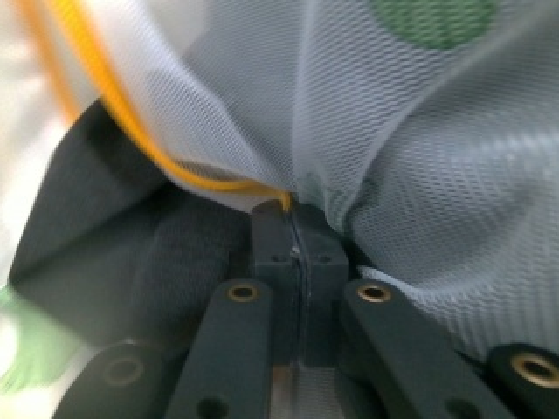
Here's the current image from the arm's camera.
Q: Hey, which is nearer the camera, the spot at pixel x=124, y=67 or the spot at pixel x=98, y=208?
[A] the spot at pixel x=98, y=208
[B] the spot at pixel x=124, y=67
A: B
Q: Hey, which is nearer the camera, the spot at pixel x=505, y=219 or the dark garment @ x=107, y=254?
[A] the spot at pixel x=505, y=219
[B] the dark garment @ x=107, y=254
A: A
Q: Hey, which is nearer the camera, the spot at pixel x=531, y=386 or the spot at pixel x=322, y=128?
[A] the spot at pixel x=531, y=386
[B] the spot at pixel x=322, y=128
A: A
